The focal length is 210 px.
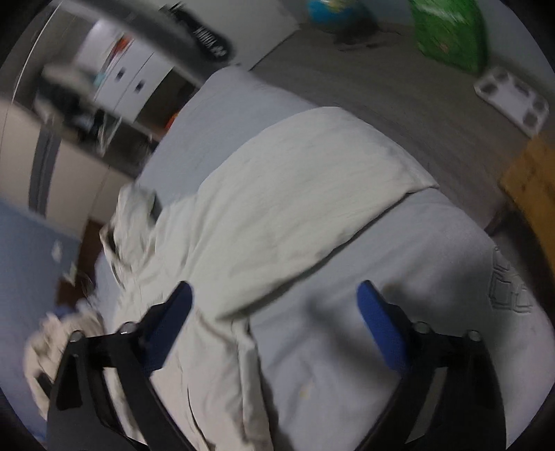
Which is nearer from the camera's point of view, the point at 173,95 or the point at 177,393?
the point at 177,393

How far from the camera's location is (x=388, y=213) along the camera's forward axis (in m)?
0.170

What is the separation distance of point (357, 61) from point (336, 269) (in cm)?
110.8

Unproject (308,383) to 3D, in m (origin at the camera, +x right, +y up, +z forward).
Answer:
(0.030, -0.144, 0.156)

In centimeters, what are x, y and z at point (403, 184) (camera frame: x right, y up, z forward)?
(11.5, 3.9, 16.6)

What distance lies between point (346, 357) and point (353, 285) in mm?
64

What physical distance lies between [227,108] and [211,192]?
312 mm

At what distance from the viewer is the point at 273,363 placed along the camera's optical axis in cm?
18.6

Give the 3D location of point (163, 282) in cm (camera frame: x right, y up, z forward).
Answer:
(-20.0, -10.0, 33.4)

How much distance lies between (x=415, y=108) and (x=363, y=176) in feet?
2.073

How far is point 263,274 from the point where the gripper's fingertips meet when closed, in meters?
0.089

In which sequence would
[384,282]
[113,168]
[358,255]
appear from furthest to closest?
[113,168]
[358,255]
[384,282]

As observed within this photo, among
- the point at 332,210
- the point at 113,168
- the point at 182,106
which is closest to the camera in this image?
the point at 332,210

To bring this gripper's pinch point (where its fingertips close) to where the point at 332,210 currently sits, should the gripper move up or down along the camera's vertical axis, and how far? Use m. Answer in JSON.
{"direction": "up", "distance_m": 0.053}

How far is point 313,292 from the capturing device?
193mm

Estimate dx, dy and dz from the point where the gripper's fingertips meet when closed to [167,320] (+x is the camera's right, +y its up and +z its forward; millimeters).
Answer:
(-48, -4, -52)

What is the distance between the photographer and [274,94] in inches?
14.44

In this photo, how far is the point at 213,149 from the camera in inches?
16.93

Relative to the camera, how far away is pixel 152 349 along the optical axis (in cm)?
6.1

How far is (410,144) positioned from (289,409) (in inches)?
27.57

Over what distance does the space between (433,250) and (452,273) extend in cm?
2.5

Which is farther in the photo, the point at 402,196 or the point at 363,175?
the point at 363,175

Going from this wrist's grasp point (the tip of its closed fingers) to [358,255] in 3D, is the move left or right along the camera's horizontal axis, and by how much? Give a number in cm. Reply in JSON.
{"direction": "right", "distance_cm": 7.1}

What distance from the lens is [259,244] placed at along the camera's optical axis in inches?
8.97

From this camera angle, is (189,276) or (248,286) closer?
(248,286)

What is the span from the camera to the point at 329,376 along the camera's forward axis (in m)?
0.148

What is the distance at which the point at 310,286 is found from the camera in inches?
7.74
